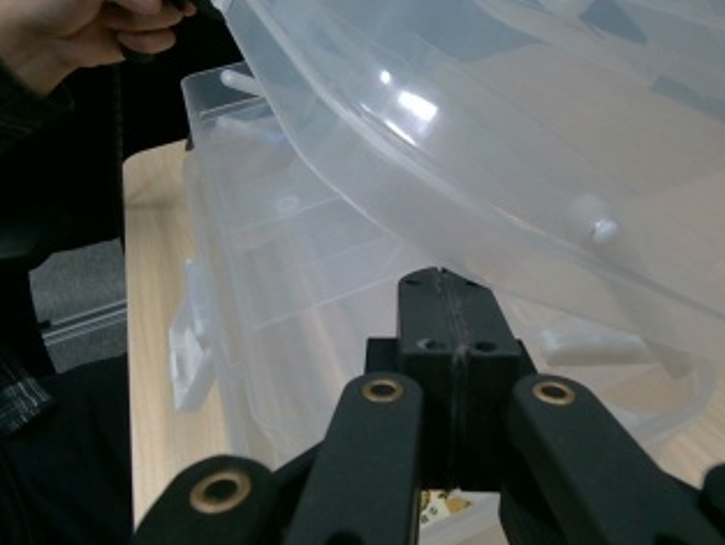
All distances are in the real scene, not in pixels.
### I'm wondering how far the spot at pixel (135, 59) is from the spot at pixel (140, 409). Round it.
0.28 m

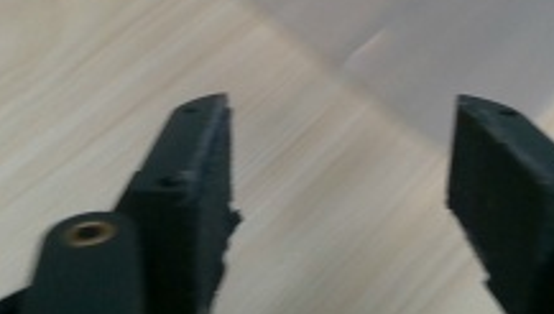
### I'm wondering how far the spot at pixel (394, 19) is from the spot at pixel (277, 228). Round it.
0.10 m

